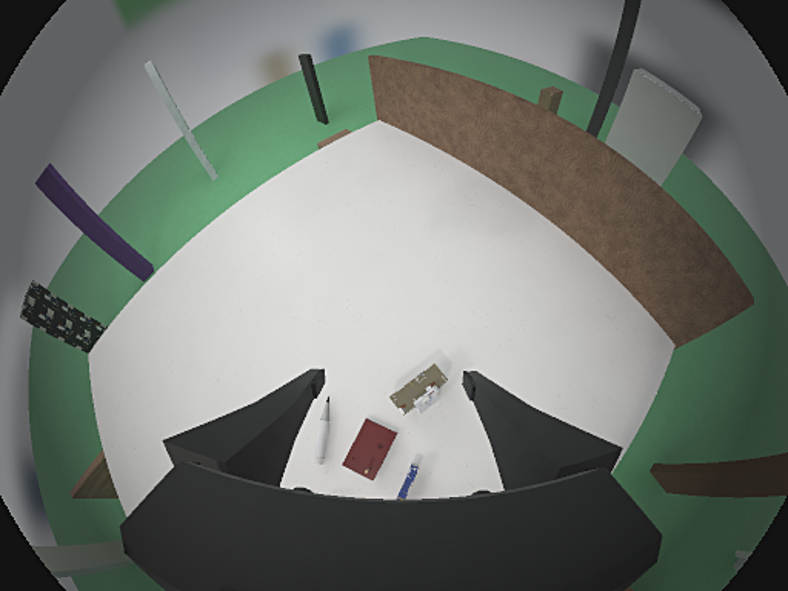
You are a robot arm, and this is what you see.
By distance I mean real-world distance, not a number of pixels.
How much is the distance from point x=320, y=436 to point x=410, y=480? Around 6.5 inches
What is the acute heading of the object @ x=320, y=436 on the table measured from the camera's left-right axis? Around 83 degrees
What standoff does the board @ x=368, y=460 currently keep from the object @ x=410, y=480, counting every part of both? Around 1.7 inches
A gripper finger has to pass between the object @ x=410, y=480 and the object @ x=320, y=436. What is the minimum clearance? Around 5.4 inches
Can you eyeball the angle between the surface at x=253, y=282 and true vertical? Around 90 degrees
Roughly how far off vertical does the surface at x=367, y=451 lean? Around 90 degrees
